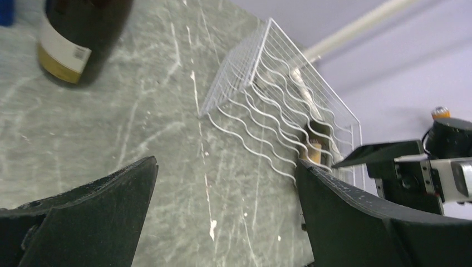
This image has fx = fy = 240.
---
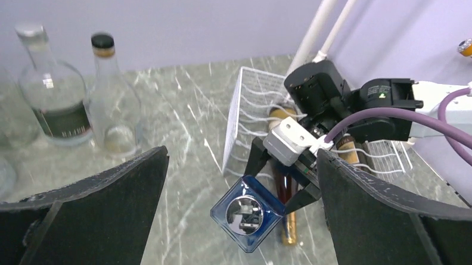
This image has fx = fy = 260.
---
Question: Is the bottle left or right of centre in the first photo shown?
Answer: left

